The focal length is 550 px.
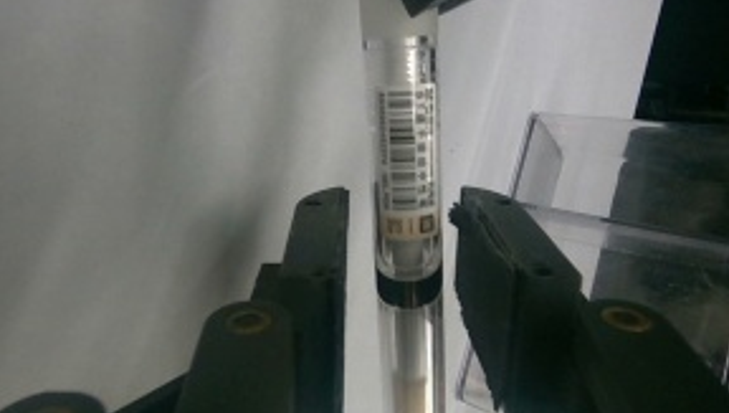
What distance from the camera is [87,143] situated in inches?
3.22

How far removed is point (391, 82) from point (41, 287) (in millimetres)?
59

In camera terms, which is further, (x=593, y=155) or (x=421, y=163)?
(x=593, y=155)

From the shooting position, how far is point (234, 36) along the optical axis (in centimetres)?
10.1

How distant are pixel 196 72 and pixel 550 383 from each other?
7.5cm

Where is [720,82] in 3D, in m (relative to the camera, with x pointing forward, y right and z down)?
(1.358, 0.873, -0.305)

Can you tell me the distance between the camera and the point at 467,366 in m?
0.225

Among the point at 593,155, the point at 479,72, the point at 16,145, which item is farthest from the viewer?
the point at 593,155

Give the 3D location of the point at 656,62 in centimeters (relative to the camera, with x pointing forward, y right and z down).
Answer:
(144.0, 76.2, -37.7)

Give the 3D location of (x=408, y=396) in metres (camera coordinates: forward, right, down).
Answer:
(0.088, 0.007, 0.030)

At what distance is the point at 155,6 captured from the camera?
8.7 cm

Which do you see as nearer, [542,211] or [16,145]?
[16,145]

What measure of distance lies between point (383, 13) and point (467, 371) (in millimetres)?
185

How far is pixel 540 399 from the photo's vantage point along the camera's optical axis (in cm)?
6.9

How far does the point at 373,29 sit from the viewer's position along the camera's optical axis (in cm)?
7.0

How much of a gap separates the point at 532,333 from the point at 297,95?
0.239ft

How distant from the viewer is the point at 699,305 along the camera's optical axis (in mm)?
188

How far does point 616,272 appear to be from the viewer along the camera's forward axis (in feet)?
0.670

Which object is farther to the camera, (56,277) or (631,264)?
(631,264)

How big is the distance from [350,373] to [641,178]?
0.134 metres

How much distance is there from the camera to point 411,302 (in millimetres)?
82

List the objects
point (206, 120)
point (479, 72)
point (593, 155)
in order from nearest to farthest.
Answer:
1. point (206, 120)
2. point (479, 72)
3. point (593, 155)
